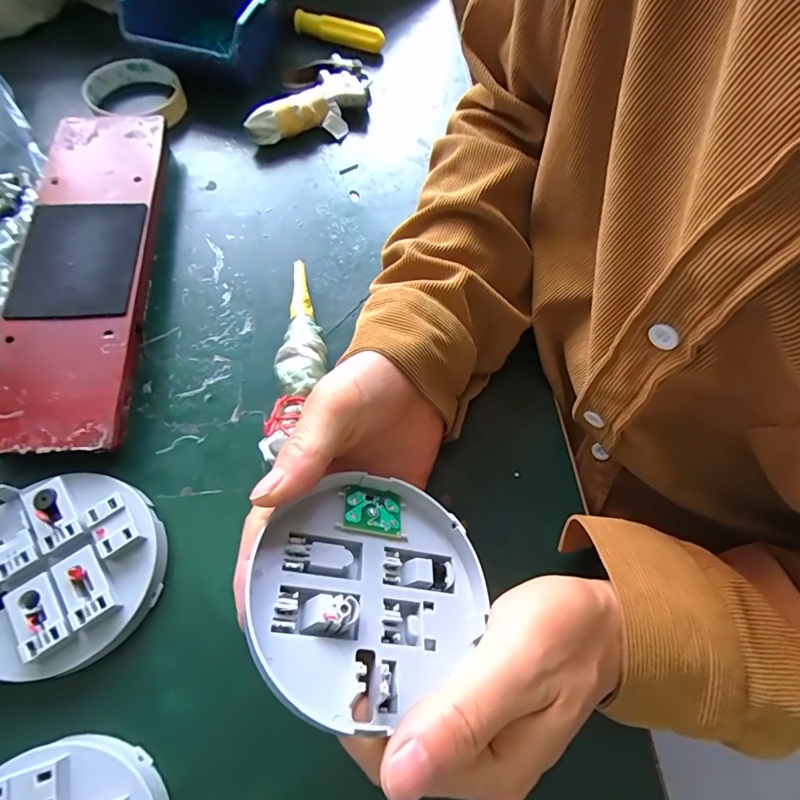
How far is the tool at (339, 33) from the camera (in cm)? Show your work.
Edge pixels: (293, 18), (384, 43)
Real size across the view ≈ 9.7 cm
Size in the image = sqrt((384 - 293)^2 + (43 - 18)^2) = 94 px
Focal length ≈ 450 px
Distance = focal length * real size / size in the image = 450 * 9.7 / 94 = 46.4 cm
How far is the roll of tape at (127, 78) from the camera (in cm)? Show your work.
Edge pixels: (81, 85), (187, 105)
Real size across the view ≈ 9.9 cm
Size in the image = sqrt((187 - 81)^2 + (105 - 85)^2) = 108 px
Distance = focal length * real size / size in the image = 450 * 9.9 / 108 = 41.2 cm
